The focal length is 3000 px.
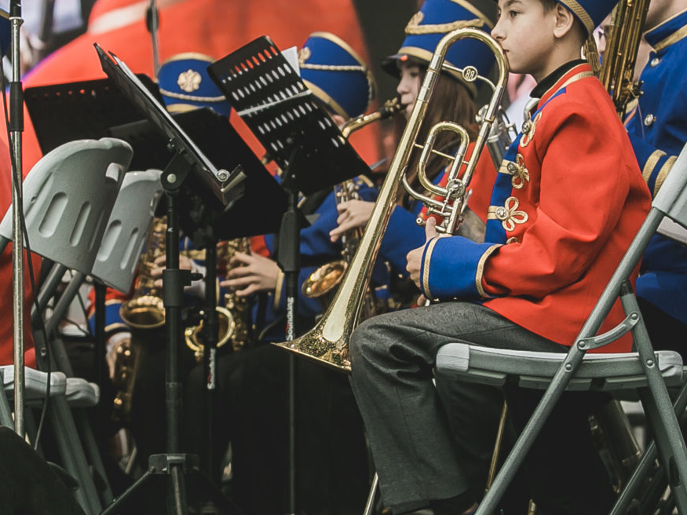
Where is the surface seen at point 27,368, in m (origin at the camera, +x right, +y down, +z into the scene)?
(-0.88, 0.31, 8.34)

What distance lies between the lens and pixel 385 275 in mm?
10095

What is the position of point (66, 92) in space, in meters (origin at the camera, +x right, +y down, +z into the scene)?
(-0.79, -0.47, 8.57)

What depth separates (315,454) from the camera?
9.51 metres

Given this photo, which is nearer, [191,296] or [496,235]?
[496,235]

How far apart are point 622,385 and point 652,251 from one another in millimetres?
1022

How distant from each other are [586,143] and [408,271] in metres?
0.73

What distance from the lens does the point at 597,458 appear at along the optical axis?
731 cm

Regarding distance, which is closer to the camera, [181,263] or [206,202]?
[206,202]

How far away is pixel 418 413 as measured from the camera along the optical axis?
21.9ft

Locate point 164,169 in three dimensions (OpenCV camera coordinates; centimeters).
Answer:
(-46, -23, 768)

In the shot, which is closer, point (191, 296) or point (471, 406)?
point (471, 406)

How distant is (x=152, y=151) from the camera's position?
8638 millimetres

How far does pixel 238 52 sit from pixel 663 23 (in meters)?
1.12

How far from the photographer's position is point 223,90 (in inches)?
308

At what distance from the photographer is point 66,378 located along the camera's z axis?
8107mm

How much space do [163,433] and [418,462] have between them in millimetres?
3702

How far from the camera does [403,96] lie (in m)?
10.0

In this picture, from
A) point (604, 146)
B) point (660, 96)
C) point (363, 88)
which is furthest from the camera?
point (363, 88)

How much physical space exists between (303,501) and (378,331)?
2870mm

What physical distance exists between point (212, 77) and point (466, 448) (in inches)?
61.0

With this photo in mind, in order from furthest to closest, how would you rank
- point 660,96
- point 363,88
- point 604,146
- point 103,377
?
1. point 363,88
2. point 103,377
3. point 660,96
4. point 604,146

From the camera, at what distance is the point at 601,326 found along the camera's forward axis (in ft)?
22.3
